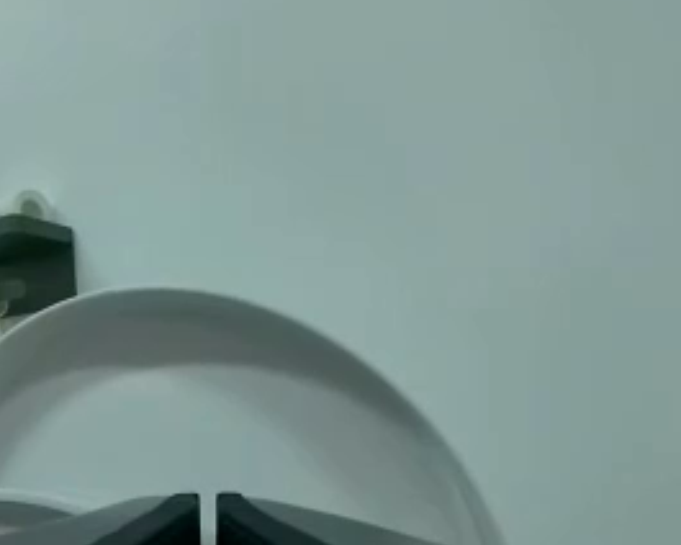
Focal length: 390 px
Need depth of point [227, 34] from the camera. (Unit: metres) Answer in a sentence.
The range from the camera to point [227, 34] is 0.396 m.
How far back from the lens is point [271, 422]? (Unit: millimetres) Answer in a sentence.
Point [271, 422] is at a depth of 164 mm.
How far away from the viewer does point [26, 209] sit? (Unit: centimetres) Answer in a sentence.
From the lens, point [26, 209] is about 34.7 cm away.
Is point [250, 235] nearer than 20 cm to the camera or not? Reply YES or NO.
NO
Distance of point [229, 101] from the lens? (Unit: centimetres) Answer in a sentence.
From the lens, point [229, 101] is about 38.5 cm away.
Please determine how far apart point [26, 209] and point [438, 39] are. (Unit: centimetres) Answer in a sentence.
In the real scene, point [26, 209] and point [438, 39] are separated by 47.9 cm, point to point.
